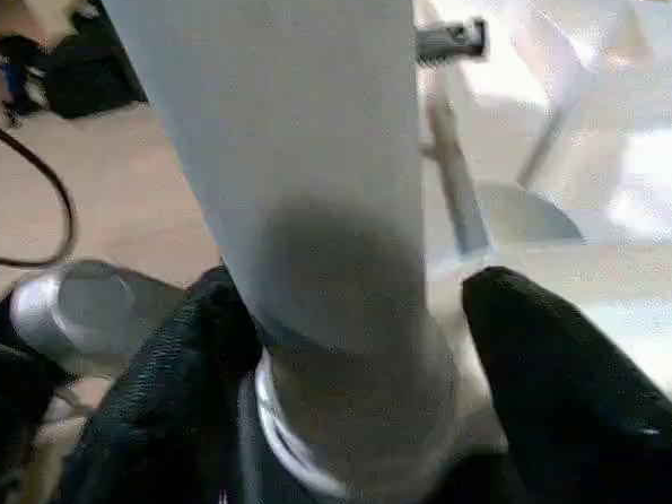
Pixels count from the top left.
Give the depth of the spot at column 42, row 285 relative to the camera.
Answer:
10.7 in
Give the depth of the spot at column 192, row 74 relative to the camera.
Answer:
2.3 in
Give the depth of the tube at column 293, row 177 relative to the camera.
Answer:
2.7 in
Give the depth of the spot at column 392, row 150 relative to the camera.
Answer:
2.6 in
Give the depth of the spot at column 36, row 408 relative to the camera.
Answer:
9.9 in
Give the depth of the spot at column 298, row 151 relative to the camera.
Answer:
2.6 in
